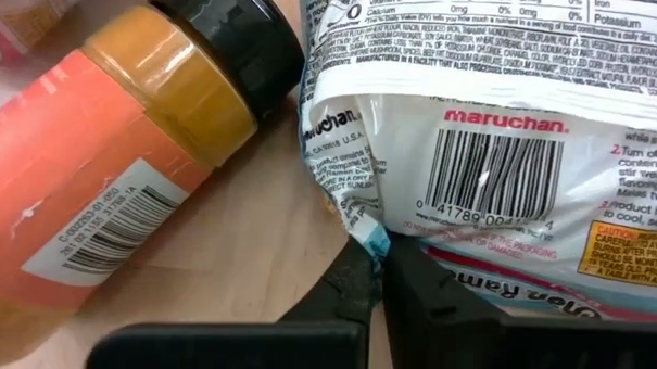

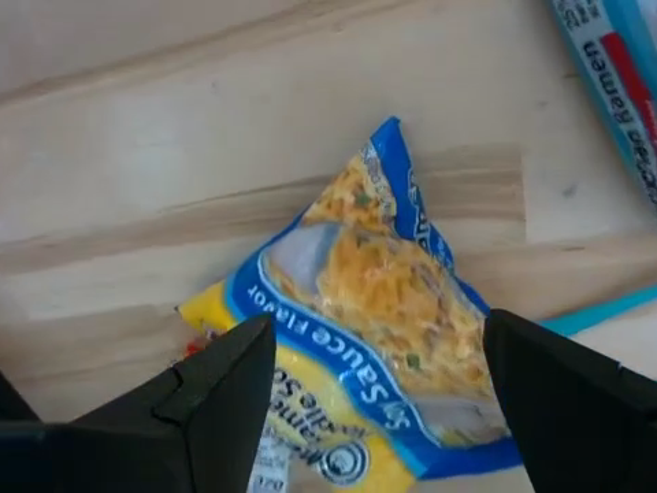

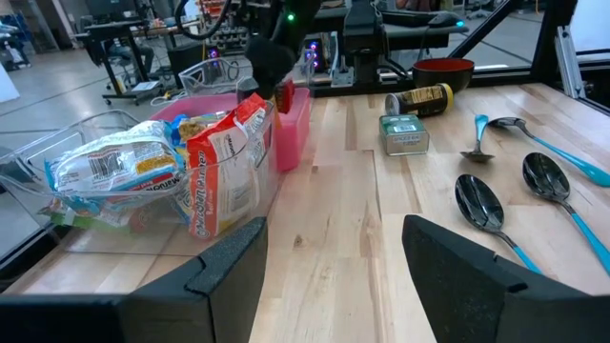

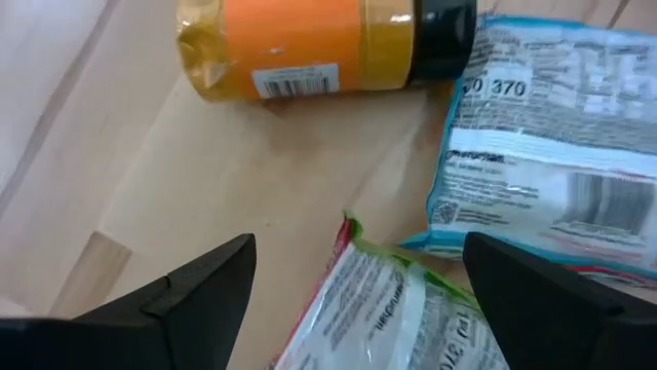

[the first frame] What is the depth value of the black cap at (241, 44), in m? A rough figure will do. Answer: Around 0.09m.
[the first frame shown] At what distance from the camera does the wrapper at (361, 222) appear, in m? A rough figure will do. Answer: Around 0.09m.
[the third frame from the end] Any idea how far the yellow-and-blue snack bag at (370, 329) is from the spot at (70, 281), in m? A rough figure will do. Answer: Around 0.16m.
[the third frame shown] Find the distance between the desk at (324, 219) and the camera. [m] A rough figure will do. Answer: Around 0.34m.
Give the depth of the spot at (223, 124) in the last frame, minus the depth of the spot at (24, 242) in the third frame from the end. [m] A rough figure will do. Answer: -0.04m.
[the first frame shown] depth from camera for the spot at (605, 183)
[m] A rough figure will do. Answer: Around 0.07m.
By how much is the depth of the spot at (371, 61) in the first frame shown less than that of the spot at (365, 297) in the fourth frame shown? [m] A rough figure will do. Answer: 0.05m.
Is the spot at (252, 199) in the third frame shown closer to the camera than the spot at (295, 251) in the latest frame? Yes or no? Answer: No.
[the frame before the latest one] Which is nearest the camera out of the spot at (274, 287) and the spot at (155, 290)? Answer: The spot at (155, 290).
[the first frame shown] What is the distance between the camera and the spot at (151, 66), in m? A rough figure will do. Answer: Around 0.09m.
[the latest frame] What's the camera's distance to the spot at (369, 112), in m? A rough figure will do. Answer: Around 0.17m.
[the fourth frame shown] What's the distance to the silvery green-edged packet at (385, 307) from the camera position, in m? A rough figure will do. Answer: Around 0.13m.
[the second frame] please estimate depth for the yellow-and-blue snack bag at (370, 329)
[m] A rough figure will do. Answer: Around 0.16m.
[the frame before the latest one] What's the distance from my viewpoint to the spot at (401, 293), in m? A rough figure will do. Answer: Around 0.25m.
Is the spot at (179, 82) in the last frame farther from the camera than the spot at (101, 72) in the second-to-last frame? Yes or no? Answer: No.
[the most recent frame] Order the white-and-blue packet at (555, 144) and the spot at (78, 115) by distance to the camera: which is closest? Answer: The white-and-blue packet at (555, 144).
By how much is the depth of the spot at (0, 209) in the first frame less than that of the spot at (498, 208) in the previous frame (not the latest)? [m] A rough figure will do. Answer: 0.22m.
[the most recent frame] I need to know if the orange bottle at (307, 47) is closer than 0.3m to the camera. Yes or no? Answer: Yes.
